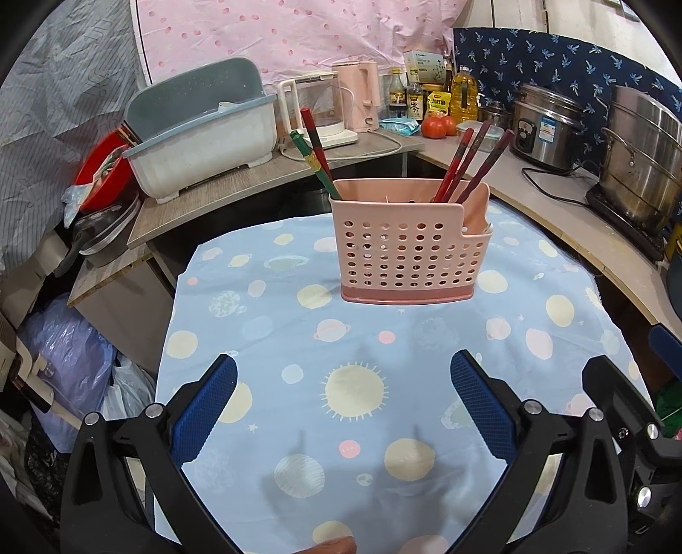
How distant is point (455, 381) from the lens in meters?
0.106

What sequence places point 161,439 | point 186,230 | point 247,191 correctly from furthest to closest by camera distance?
point 186,230
point 247,191
point 161,439

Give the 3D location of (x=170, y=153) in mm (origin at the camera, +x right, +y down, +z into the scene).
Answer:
(-393, -284, 460)

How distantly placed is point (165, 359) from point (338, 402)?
23.9 centimetres

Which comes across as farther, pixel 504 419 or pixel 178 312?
pixel 178 312

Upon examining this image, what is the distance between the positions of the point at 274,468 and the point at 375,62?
90.0 centimetres

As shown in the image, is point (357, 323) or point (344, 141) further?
point (344, 141)

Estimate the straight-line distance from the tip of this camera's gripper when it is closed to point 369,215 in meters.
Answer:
0.161

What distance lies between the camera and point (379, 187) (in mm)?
297

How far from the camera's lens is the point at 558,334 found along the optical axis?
0.262 metres

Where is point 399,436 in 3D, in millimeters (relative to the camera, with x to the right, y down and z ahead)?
(56, 155, 217)

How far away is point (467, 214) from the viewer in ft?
0.997

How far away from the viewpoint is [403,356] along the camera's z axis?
28.2 centimetres

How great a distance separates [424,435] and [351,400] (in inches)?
3.30

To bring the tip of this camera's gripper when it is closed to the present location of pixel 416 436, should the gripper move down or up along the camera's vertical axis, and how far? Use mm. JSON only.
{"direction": "down", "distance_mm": 121}

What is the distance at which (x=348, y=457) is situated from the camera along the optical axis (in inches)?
8.10

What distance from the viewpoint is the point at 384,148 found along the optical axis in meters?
0.626

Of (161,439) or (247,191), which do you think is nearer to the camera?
(161,439)

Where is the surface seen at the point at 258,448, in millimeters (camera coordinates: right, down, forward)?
(-83, 173, 214)

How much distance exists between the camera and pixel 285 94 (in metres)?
0.576

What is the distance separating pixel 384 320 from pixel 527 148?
2.400ft

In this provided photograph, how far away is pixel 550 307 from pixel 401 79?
105.5 cm

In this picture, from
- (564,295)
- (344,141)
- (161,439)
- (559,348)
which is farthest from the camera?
(344,141)

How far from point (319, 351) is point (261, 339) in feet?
0.255

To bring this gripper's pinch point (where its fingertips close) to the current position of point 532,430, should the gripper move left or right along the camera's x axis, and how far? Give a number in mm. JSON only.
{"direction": "right", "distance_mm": 57}

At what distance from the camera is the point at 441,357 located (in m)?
0.273

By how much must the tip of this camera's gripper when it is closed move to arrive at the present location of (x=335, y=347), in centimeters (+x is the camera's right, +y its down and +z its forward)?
(-0.7, 4.8, 16.9)
